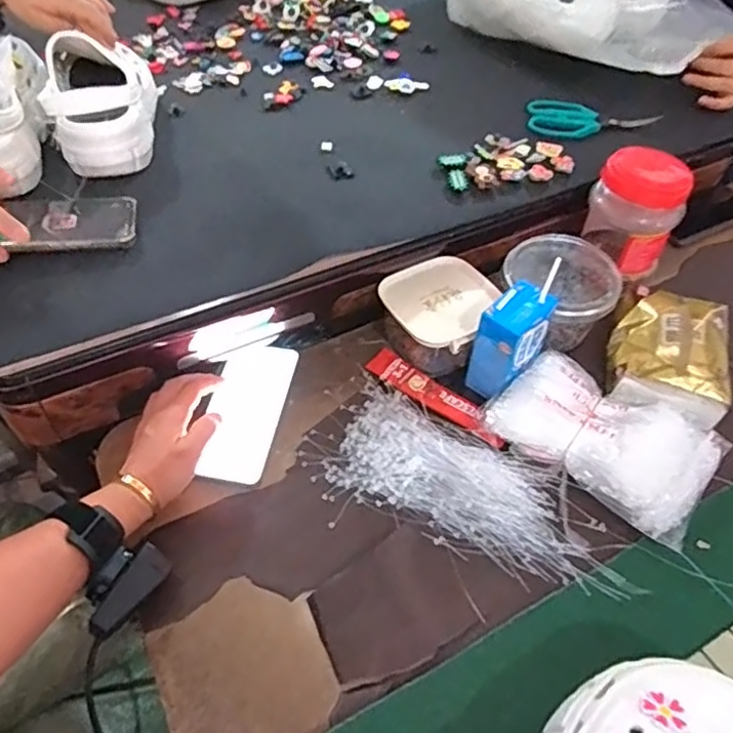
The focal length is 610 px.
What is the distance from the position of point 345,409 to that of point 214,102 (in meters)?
0.457

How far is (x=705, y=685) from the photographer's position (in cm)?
39.8

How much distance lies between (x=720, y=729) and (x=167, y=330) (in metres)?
0.485

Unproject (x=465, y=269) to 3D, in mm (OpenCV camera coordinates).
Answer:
(105, -105, 659)

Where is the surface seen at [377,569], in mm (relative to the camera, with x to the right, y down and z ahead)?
(8, 160, 498)

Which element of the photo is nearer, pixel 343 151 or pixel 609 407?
pixel 609 407

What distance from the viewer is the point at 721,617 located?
50.6 centimetres

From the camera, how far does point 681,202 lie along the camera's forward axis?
648mm

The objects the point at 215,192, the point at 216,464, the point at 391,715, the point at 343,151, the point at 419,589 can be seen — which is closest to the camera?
the point at 391,715

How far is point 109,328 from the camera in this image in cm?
52.3

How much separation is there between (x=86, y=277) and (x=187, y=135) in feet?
0.847

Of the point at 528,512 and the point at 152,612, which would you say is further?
the point at 528,512

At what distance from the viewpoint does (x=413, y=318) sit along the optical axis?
0.616m

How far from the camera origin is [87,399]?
55.8cm

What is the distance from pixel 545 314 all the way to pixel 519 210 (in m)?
0.166

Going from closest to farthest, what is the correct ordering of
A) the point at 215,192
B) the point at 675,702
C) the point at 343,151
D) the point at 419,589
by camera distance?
1. the point at 675,702
2. the point at 419,589
3. the point at 215,192
4. the point at 343,151

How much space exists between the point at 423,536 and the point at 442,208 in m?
0.338

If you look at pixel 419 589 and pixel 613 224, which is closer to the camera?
pixel 419 589

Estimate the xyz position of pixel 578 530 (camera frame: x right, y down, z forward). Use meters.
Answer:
(0.178, 0.138, 0.542)

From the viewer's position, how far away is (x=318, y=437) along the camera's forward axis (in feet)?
1.943

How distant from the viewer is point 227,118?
0.742 metres

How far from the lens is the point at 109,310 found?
0.530m

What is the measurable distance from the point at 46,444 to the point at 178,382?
148 millimetres
